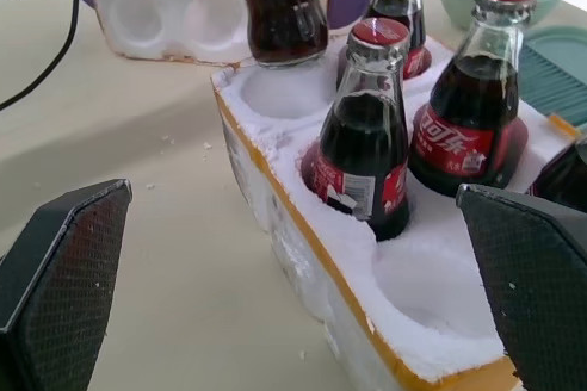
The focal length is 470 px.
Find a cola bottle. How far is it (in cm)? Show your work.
Location: (359, 166)
Opposite edges: (322, 129), (406, 129)
Apparent size = 406 − 322 = 84 px
Actual size ≈ 4.3 cm
Distance = focal length × actual size / apparent size = 470 × 4.3 / 84 = 24.1 cm
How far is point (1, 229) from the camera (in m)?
0.39
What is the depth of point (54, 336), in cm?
6.5
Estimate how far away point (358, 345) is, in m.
0.23
